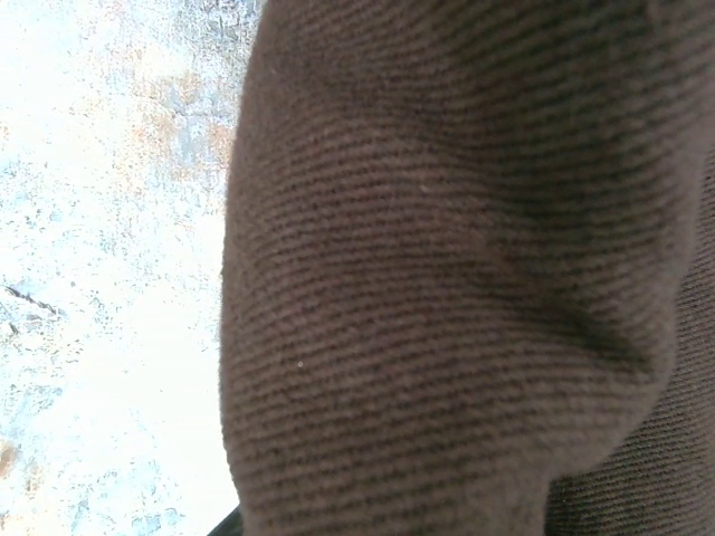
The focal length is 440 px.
Is the spot at (49, 286) set back farther from the camera than the spot at (434, 251)? (Y/N)
Y
Is the spot at (664, 248) set back farther from the camera than the spot at (47, 460)? (Y/N)
N
What's the camera's distance to the spot at (12, 124)?
11.9 centimetres
Report the depth value at the spot at (59, 307).
11.8 centimetres
How far off is the spot at (125, 472) from whoever took this picture?
11.7 centimetres
